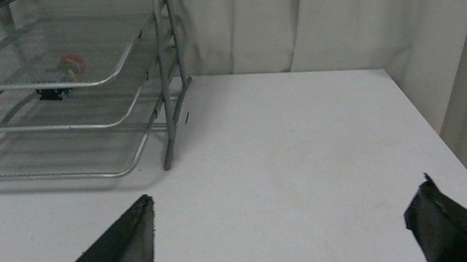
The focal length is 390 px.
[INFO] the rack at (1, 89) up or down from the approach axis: down
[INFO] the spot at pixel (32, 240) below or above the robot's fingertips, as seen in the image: below
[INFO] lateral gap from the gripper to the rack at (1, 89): left 24.4 centimeters
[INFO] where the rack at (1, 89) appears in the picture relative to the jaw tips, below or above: above
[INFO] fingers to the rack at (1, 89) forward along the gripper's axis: 26.6 centimeters
